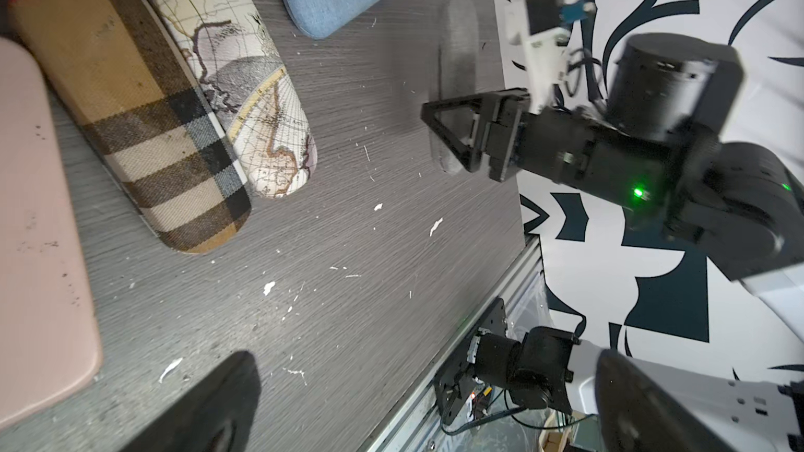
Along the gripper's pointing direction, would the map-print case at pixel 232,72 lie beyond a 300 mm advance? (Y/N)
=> N
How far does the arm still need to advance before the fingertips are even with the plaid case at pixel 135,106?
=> 11.7 cm
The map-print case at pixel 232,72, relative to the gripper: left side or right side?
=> left
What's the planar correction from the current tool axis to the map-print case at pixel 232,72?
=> left 12.0 cm, then up 4.1 cm
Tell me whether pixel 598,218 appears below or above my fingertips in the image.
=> above
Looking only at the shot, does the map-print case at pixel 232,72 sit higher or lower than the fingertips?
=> higher
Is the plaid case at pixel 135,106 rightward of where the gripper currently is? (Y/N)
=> N
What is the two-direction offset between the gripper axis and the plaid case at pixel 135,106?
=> left 14.8 cm, then up 3.5 cm
